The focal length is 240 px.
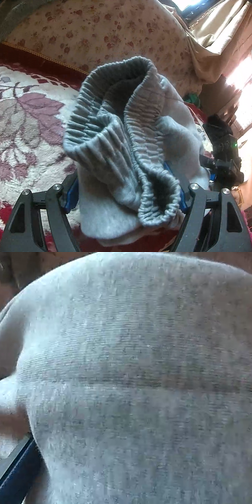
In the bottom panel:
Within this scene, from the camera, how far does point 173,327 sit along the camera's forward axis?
7.4 cm

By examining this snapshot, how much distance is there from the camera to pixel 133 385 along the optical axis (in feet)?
0.24

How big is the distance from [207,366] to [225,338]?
0.040 ft

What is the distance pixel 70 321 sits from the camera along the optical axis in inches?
3.52

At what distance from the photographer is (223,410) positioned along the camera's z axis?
0.222ft

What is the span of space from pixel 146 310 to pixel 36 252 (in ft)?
2.09

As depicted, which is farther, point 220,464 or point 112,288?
point 112,288

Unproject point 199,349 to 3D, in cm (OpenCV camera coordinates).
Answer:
(2.3, -0.9, 7.2)

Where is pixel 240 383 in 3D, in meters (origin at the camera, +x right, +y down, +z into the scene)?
(0.036, 0.002, 0.069)

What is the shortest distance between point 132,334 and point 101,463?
43mm

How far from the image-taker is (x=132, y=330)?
0.08m

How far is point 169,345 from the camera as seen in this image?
7.3 centimetres

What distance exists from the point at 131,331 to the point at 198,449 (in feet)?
0.14

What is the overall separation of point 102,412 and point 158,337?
3.0 centimetres

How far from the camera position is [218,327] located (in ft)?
0.24

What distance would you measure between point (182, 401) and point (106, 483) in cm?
3.6

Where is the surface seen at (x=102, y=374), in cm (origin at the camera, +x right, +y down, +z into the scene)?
(-0.8, -0.1, 7.7)

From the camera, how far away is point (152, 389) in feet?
0.24

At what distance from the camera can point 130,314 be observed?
79 millimetres
